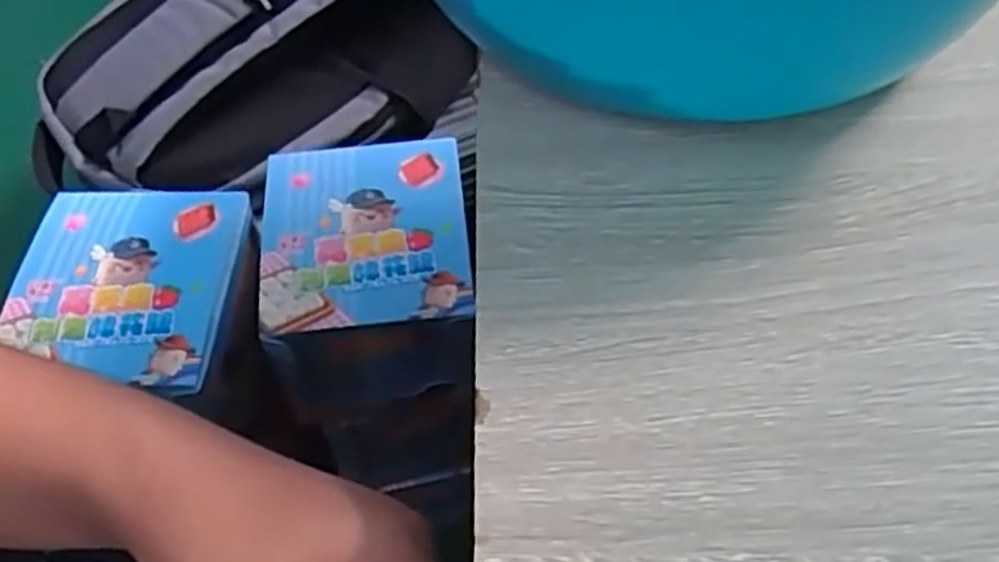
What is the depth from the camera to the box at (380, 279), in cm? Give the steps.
Opposite edges: (353, 146), (353, 418)
Real size across the view ≈ 20.1 cm
Size in pixels = 418 − 146 = 272 px
Focal length ≈ 870 px
Depth = focal length × real size ÷ size in pixels = 870 × 20.1 ÷ 272 = 64.3 cm
